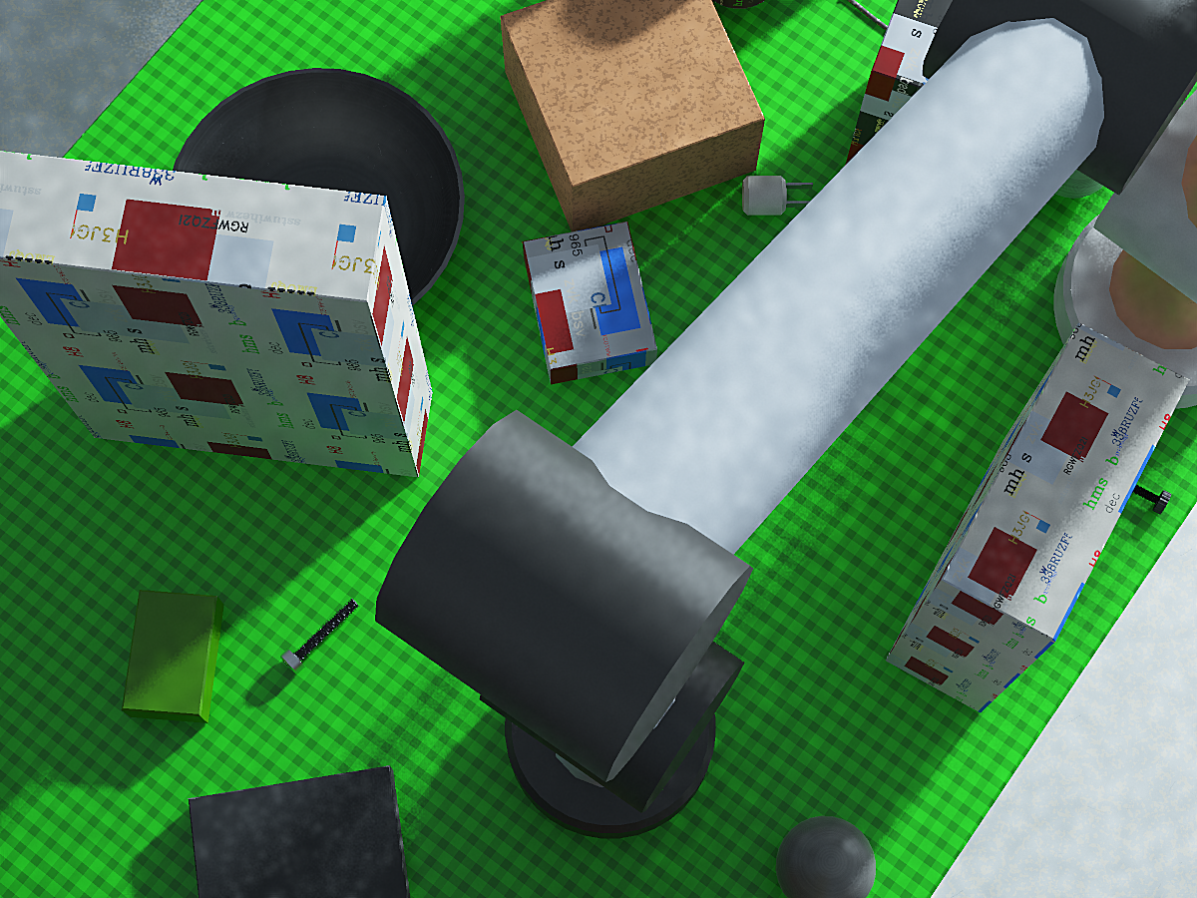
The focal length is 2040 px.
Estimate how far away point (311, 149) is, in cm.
131.5
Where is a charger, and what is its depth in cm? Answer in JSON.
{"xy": [769, 195], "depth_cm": 129.0}
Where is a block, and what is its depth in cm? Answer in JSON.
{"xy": [173, 657], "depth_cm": 119.9}
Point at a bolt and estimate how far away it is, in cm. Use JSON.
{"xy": [315, 639], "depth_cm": 121.7}
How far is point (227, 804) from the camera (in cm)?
117.8
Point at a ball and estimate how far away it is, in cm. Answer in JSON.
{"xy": [825, 860], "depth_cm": 113.4}
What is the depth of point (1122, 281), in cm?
123.0
